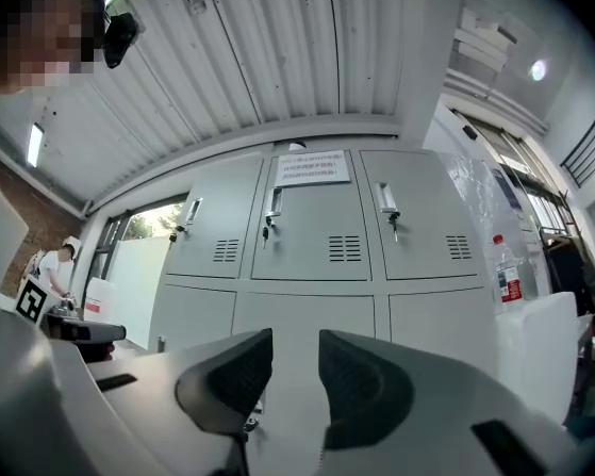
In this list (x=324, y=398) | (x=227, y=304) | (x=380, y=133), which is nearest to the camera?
(x=324, y=398)

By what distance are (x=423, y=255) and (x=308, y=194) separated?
0.318 meters

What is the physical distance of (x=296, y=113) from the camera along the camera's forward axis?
128.8 cm

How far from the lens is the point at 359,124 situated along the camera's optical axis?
1.164 m

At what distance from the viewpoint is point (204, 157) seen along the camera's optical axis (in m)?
1.447

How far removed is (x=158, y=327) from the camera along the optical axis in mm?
318

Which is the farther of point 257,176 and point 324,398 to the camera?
point 257,176

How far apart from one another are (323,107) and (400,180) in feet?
4.214

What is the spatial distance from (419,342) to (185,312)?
53.1 centimetres

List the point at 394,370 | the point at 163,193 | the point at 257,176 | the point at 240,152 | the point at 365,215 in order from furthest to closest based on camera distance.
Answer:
the point at 163,193, the point at 240,152, the point at 257,176, the point at 365,215, the point at 394,370

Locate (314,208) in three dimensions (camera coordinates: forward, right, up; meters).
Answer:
(0.405, 0.043, 0.076)

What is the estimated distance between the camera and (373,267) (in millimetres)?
315

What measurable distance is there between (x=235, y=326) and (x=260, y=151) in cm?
140.7

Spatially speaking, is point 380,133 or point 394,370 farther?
point 380,133

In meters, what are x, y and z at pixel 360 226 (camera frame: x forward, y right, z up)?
(0.363, 0.146, 0.028)

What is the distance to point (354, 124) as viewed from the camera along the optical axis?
116.7cm

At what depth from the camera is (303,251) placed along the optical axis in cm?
35.5

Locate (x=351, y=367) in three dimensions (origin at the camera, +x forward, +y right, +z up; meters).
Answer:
(0.064, 0.028, -0.064)

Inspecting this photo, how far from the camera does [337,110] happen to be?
1228 mm

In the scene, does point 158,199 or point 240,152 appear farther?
point 158,199

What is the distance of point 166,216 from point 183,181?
55.0cm

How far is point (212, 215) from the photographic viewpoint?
0.456 m

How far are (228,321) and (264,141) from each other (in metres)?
1.492
